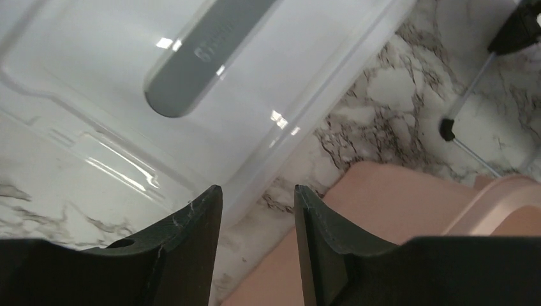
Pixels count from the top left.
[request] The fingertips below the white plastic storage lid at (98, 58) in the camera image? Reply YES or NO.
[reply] YES.
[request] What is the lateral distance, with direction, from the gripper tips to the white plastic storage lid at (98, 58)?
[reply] Roughly 11.3 centimeters to the left.
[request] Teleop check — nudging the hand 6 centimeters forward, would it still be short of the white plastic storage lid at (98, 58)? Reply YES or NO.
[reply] YES
